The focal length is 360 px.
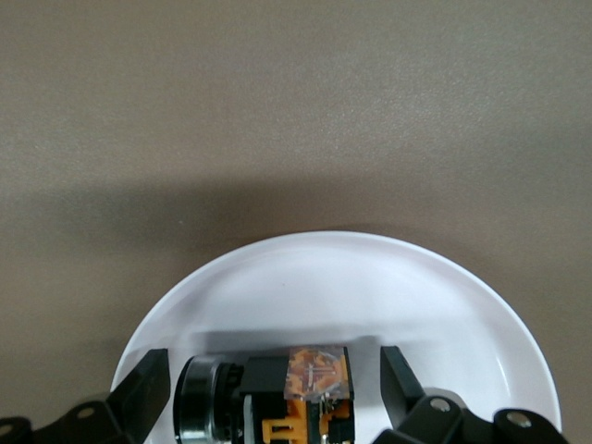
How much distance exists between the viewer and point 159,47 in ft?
0.47

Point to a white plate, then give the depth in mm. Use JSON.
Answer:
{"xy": [351, 286], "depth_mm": 149}

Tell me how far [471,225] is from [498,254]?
0.69 inches

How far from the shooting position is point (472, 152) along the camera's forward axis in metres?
0.14

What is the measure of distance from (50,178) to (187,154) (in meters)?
0.06

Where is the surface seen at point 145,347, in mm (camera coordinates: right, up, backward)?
(-63, -51, -147)

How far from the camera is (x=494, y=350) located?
148 millimetres

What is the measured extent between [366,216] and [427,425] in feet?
0.26

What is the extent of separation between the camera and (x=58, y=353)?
166 mm

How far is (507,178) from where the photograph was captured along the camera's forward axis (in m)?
0.14

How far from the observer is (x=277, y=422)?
12.6cm

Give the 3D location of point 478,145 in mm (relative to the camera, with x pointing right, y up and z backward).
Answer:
(73, 31, -143)

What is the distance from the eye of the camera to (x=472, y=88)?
0.459 feet

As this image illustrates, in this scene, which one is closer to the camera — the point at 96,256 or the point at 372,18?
the point at 372,18

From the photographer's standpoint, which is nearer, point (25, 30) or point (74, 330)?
point (25, 30)

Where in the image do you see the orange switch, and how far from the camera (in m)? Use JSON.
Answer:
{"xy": [296, 398], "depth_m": 0.126}

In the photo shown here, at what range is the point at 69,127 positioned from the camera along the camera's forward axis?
0.487 ft

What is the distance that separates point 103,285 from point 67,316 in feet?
0.08
